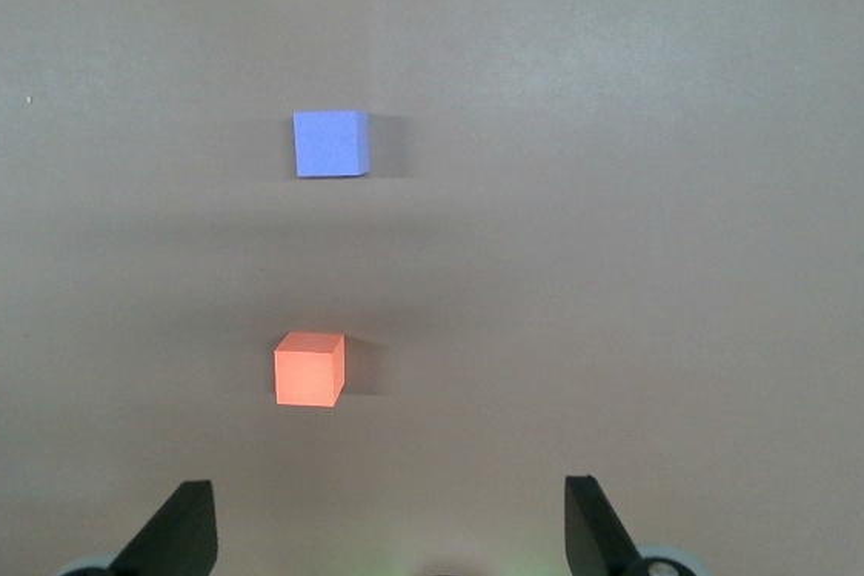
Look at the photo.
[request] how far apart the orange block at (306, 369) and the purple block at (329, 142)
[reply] 23.3 cm
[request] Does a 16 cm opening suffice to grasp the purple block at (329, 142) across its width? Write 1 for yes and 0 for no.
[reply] 1
